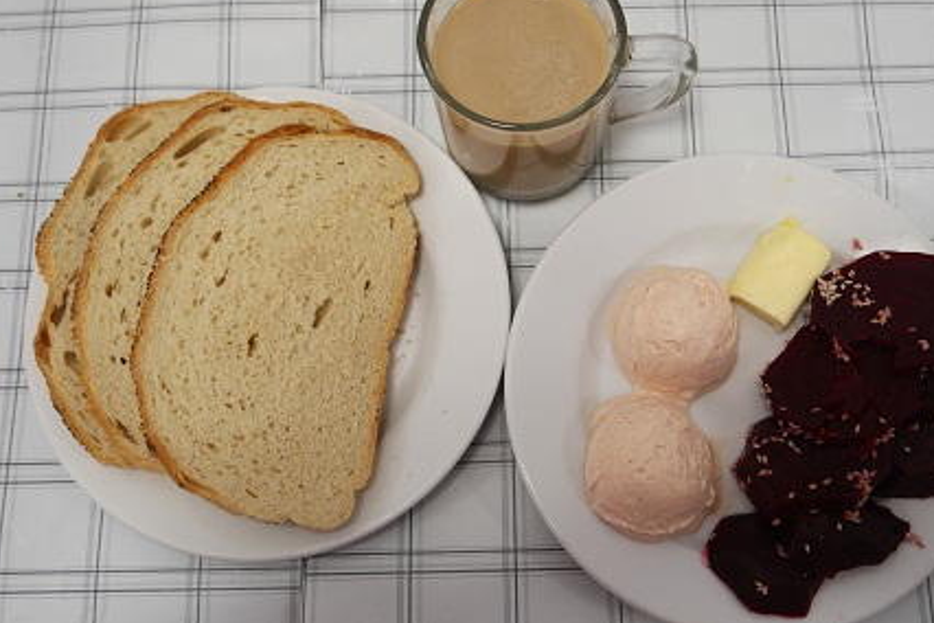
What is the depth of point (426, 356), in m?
0.417
